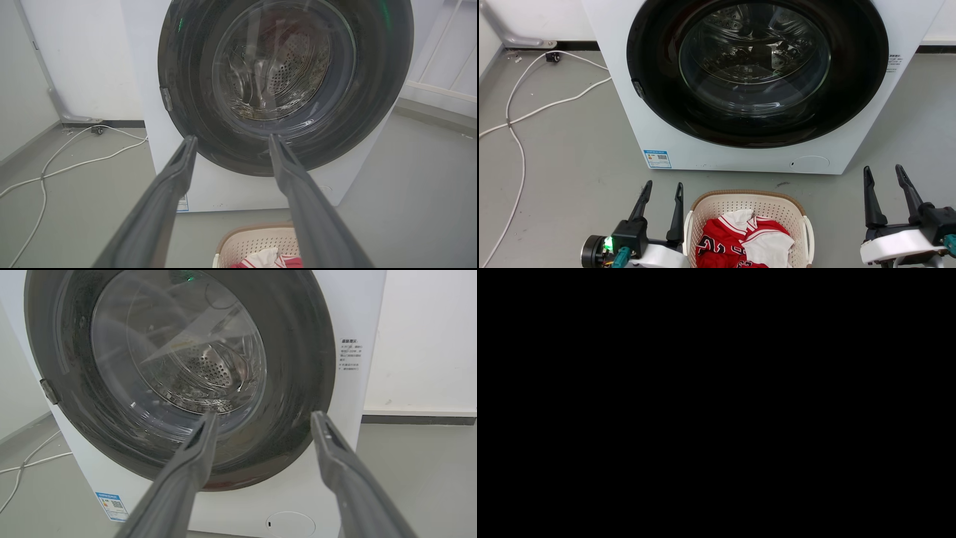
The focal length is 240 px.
Report the depth value at the point at 252,391. Answer in mm. Answer: 405
How far away does the point at 32,385 sit from the point where this was shot? Answer in mm. Answer: 1185
Is the camera closer to the point at 151,528 than to the point at 246,401? True or false? Answer: true
